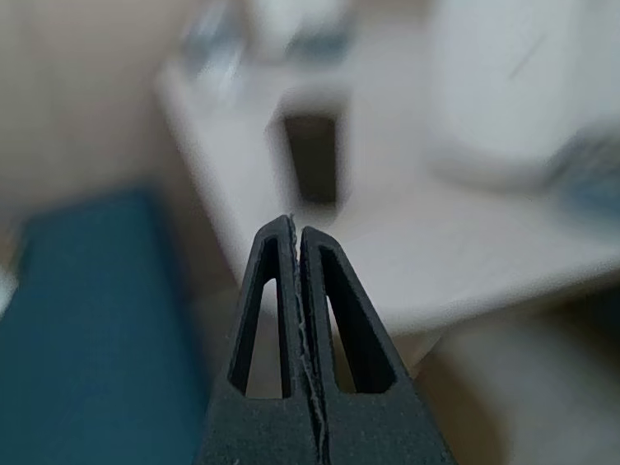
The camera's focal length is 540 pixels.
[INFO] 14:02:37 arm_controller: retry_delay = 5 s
Point x=524, y=457 to the spot located at x=310, y=156, how far (mm)? Tell me briefly.
Answer:
approx 898 millimetres
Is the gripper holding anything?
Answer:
No, nothing visible.
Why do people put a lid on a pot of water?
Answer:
A lid keeps heat in, so the water boils faster.
What is the true 3D distance from point x=110, y=102 to point x=354, y=114 (mm)? Answer in a sentence.
Answer:
It's about 799 millimetres.
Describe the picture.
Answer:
A dark two-fingered gripper points towards a blurry white table with a dark object and some pale items on it, with a blue-green surface to the left.
What's the as-the-crow-flies distance from point x=542, y=127 to point x=473, y=433 (mm)? Tell me briefly.
Answer:
Around 803 millimetres, point to point.
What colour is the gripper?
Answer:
The gripper is black or very dark grey.
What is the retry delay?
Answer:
5 s
Give me the difference in range between point x=138, y=2 and the spot located at x=310, y=156, the first being farther. In mm, please. Tell me briefly.
Answer:
760 millimetres farther.
